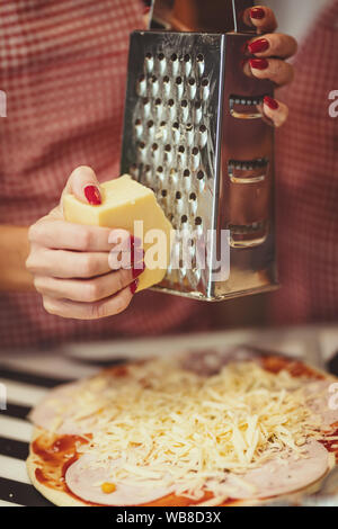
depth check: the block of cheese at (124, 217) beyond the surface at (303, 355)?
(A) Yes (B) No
B
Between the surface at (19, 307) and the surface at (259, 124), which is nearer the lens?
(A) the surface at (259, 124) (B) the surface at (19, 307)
A
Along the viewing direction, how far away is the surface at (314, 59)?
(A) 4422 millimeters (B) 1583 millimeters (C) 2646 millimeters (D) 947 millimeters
D
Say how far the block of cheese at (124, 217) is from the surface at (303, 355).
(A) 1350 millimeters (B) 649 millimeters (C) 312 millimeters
C
